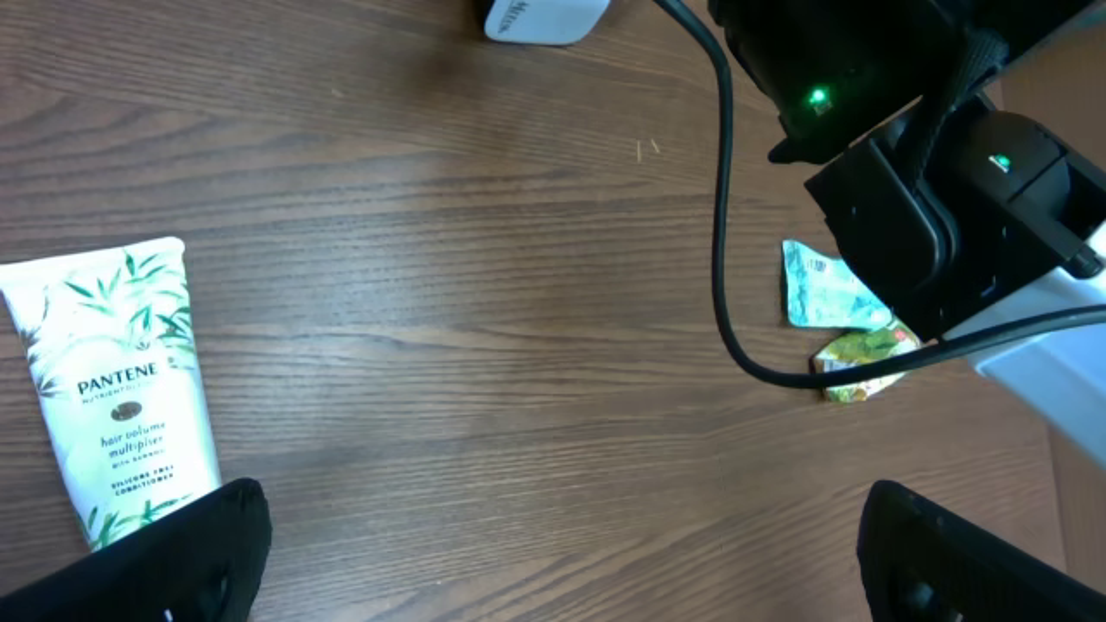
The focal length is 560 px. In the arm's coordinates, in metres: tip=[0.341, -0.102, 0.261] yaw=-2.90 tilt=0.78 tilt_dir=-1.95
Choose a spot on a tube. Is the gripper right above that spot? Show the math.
Tube: pixel (97, 303)
Going straight down, the gripper lands at: (320, 427)
Error right in the picture ~ -0.108 m
Error up in the picture ~ 0.062 m
Picture right, in the arm's axes = (cos(yaw), sin(yaw)) = (cos(-2.90), sin(-2.90)) = (-0.971, -0.239)
Picture up, in the arm's axes = (-sin(yaw), cos(yaw)) = (0.239, -0.971)
Move = error right * picture right + error up * picture up = -0.108 * (-0.971, -0.239) + 0.062 * (0.239, -0.971) = (0.120, -0.034) m
New position = tip + move = (0.341, -0.102) + (0.120, -0.034) = (0.461, -0.136) m
Distance to move = sqrt(0.120**2 + (-0.034)**2) = 0.125 m
Lined up (within 0.02 m)? 0.125 >= 0.02, so no
